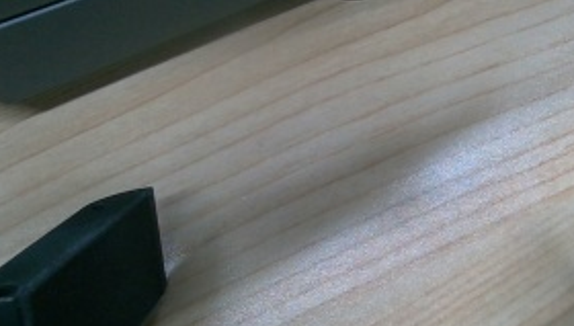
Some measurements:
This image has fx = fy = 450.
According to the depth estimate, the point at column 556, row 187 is 0.118 m from the camera.
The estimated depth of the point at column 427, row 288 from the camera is 0.108 m.
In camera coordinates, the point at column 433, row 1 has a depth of 0.155 m.
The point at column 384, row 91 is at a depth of 0.138 m.
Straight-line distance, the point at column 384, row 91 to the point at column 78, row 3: 0.086 m.
